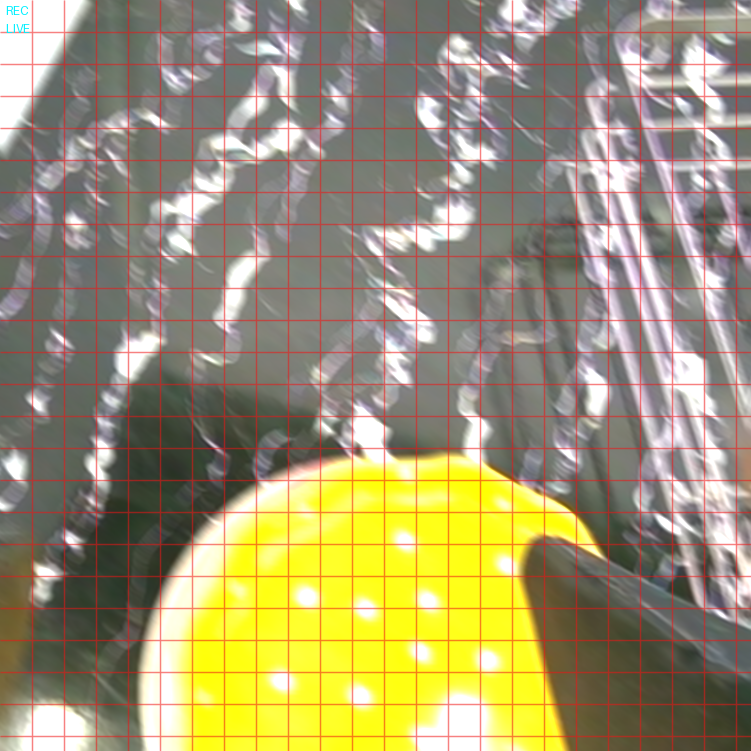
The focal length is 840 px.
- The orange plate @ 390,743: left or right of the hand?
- Right
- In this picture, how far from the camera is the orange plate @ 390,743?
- 0.337 m
